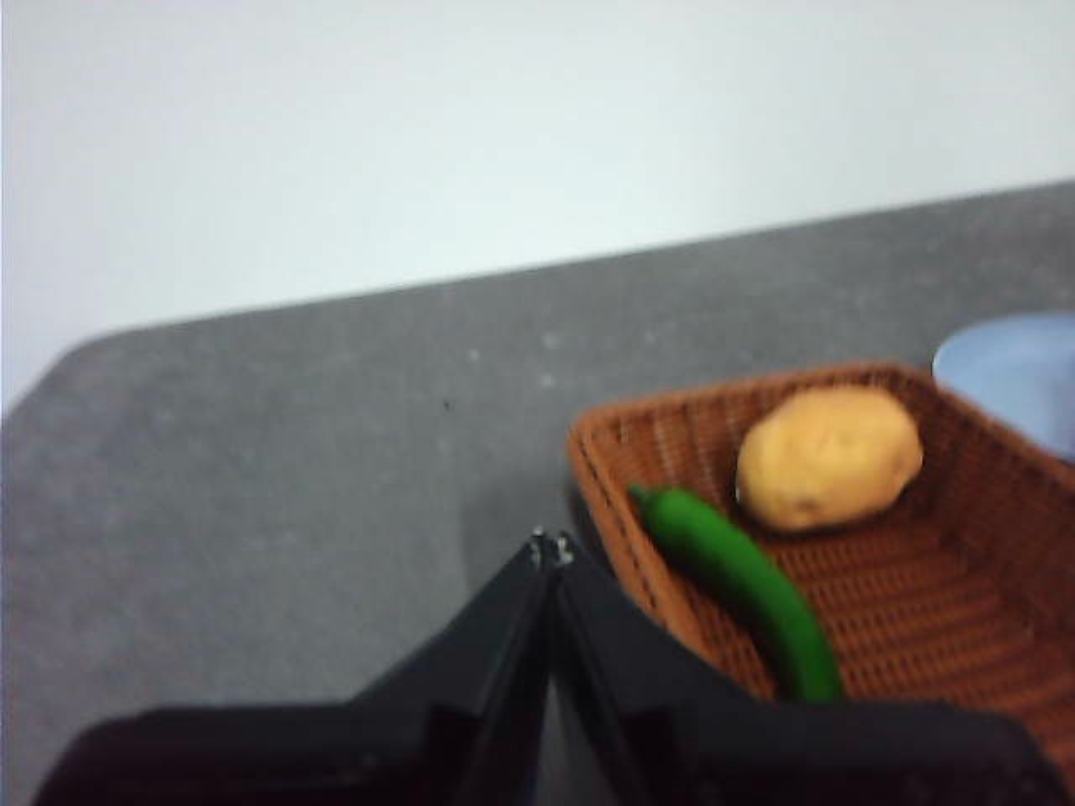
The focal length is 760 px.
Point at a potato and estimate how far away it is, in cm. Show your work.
Location: (827, 459)
Opposite edges: (735, 473), (919, 439)
Apparent size = sqrt((919 - 735)**2 + (473 - 439)**2) = 187 px
Physical size ~ 8.6 cm
Distance = focal length * physical size / apparent size = 760 * 8.6 / 187 = 35.0 cm
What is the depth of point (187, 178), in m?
0.691
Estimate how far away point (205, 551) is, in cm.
42.3
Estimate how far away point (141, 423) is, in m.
0.562
